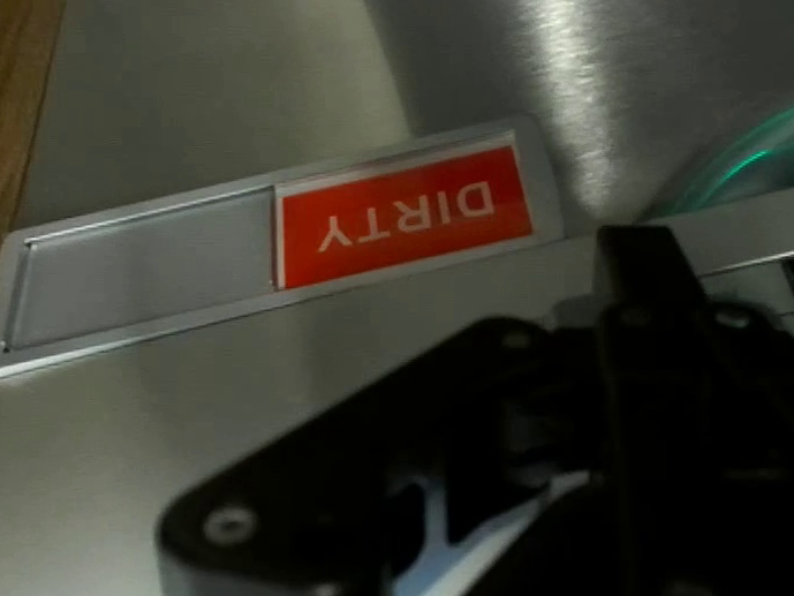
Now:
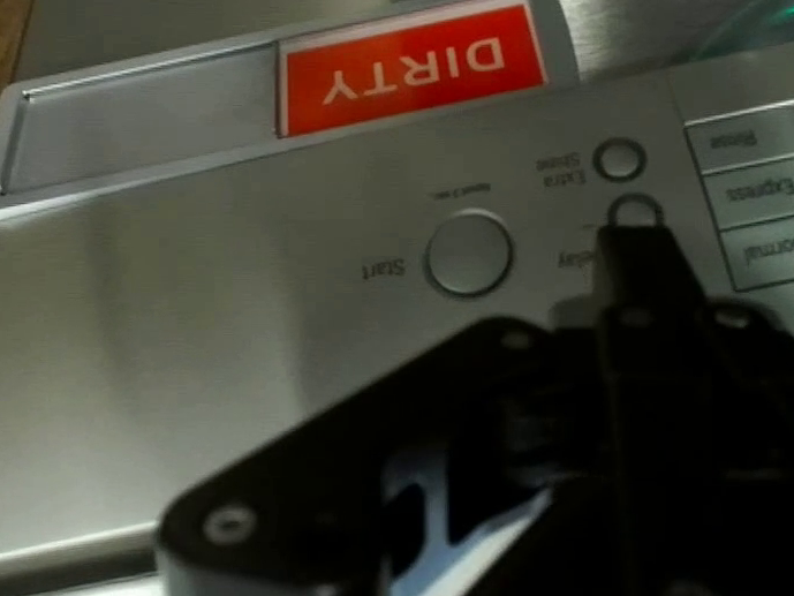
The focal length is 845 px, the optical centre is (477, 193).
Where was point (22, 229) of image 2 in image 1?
[26, 386]
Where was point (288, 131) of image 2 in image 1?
[285, 283]
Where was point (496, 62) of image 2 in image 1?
[485, 208]
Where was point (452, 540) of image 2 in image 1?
on the gripper
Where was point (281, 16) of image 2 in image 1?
[280, 158]
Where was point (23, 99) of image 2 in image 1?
[25, 247]
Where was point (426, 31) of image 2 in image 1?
[418, 174]
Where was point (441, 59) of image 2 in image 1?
[433, 204]
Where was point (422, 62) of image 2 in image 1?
[414, 208]
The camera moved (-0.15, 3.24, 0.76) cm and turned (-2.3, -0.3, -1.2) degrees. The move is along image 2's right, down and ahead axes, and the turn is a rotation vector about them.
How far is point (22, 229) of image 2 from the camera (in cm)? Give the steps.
In image 1: (26, 386)
Lens distortion: small
Corrected for the turn = (26, 386) rotated by (2.3, 0.3, 1.2) degrees = (32, 341)
Parallax in y = 341 - 229 = 112 px
Pixels from centre = 341 - 193 = 148 px
Depth = (focal length * move down - pixels from centre * move ahead) / parallax = (845 * 3.24 - 148 * 0.76) / 112 = (2737.8 - 112.48) / 112 = 2625.32 / 112 = 23.4 cm
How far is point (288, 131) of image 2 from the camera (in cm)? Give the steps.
In image 1: (285, 283)
Lens distortion: small
Corrected for the turn = (285, 283) rotated by (2.3, 0.3, 1.2) degrees = (289, 245)
Parallax in y = 245 - 131 = 114 px
Pixels from centre = 245 - 193 = 52 px
Depth = (focal length * move down - pixels from centre * move ahead) / parallax = (845 * 3.24 - 52 * 0.76) / 114 = (2737.8 - 39.52) / 114 = 2698.28 / 114 = 23.7 cm
